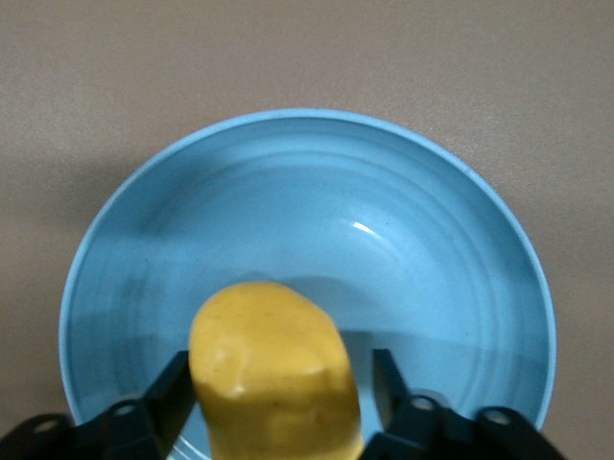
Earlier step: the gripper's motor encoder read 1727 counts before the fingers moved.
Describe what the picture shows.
A smooth, rounded yellow object is between two black gripper fingers over a round blue dish on a plain brownish-grey surface.

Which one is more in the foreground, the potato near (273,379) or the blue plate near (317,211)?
From the camera's viewpoint, the closer of the potato near (273,379) and the blue plate near (317,211) is the potato.

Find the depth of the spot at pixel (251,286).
From the lens, the spot at pixel (251,286) is about 146 mm away.

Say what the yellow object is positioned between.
the two black gripper fingers

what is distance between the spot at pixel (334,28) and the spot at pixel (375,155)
As the crow flies, the spot at pixel (334,28) to the spot at pixel (375,155) is 55 mm.

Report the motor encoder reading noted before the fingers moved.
1727 counts

